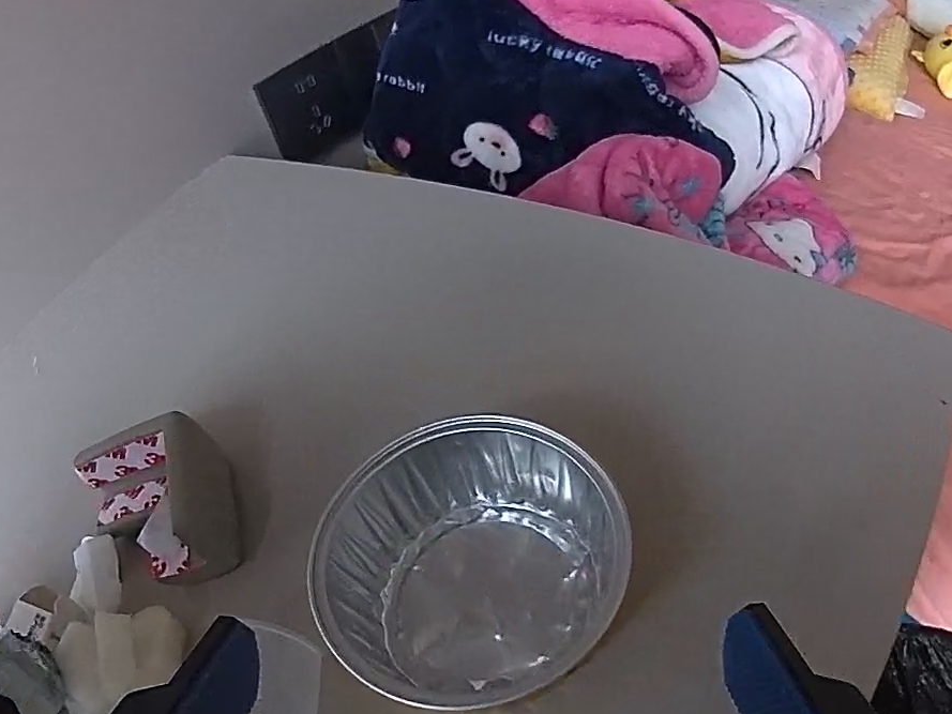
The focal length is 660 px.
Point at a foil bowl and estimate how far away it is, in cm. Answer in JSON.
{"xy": [472, 561], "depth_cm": 19.8}
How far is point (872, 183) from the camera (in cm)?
70.6
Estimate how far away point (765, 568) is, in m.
0.18
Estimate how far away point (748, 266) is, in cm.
25.2
